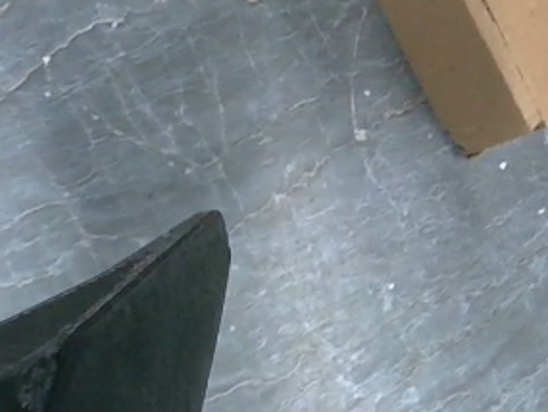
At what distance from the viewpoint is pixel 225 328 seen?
0.26 metres

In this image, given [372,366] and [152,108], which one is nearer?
[152,108]

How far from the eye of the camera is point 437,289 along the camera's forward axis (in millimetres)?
278

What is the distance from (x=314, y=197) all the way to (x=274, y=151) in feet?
0.07

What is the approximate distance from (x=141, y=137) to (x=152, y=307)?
5.40 inches

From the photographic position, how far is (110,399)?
103 mm

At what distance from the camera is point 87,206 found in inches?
9.61

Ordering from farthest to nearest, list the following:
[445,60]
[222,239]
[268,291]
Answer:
[268,291] > [445,60] > [222,239]

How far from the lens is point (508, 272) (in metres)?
0.29

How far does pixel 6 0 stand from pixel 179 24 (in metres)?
0.05

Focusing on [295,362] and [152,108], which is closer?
[152,108]

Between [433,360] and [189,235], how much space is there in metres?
0.17

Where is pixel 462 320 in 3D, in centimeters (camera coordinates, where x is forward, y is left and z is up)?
(28.2, -7.1, -4.4)

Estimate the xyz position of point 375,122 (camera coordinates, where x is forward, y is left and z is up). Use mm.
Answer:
(265, -36, 30)

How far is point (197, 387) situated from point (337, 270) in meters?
0.13

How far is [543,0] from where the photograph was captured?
0.21 m

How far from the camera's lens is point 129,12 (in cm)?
24.1

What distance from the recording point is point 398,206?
271 mm

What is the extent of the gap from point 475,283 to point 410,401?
49 millimetres

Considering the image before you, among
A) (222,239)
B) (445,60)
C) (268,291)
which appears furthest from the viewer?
(268,291)

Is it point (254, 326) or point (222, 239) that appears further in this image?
point (254, 326)

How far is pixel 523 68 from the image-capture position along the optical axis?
0.21 metres

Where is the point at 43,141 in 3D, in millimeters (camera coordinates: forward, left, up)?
(239, 67, 20)
